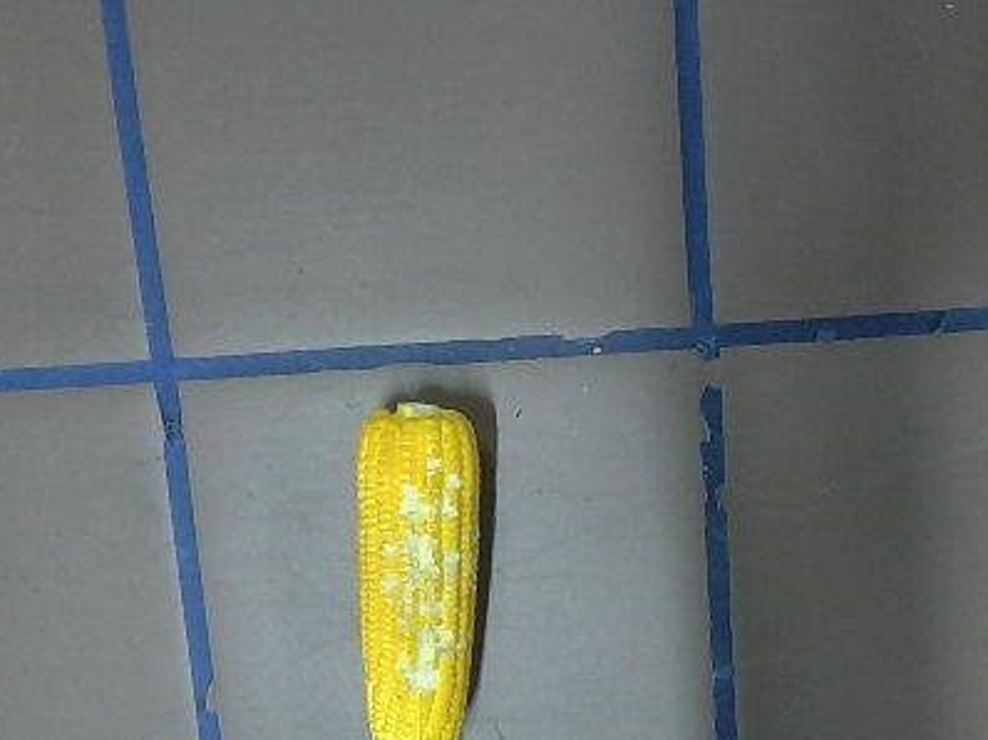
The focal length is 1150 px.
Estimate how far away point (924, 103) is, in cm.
48.5
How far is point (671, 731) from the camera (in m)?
0.536
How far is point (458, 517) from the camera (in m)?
0.475
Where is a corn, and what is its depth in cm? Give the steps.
Pixel: (415, 450)
Opposite edges: (361, 608), (472, 608)
Apparent span = 472 - 361 = 111 px
Real span ≈ 4.7 cm
Depth = focal length · real span / apparent span = 1150 · 4.7 / 111 = 48.7 cm
